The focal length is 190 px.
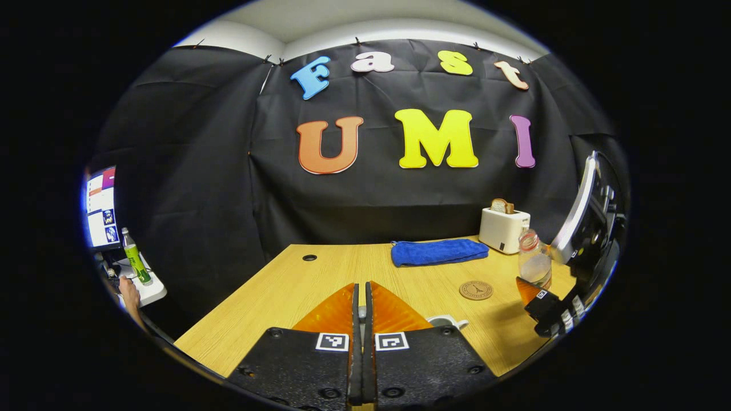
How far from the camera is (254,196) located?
30.53 inches

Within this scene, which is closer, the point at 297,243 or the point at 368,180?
the point at 368,180

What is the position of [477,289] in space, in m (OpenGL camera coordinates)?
(0.285, -0.225, -0.347)

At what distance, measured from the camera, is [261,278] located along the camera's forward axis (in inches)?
17.44

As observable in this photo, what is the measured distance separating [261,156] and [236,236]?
44.2 cm

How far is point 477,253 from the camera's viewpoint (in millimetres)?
508

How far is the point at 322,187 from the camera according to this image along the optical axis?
74.3 centimetres

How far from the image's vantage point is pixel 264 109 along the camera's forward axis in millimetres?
744

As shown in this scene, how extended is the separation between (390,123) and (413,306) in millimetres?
747

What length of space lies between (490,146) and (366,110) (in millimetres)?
587

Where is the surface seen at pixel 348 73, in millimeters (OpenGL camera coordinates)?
(-77, 808, -705)

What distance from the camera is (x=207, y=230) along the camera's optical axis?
1.790 ft

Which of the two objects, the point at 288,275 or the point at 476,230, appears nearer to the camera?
the point at 288,275

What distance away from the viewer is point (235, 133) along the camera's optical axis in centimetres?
65.5

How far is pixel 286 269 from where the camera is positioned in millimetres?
520

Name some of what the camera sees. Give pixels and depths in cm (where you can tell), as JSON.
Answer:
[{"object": "white toaster", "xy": [503, 229], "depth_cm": 50.3}, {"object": "green-labelled bottle", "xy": [135, 257]}, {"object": "monitor", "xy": [101, 206]}]

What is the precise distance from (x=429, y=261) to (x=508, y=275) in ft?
0.864
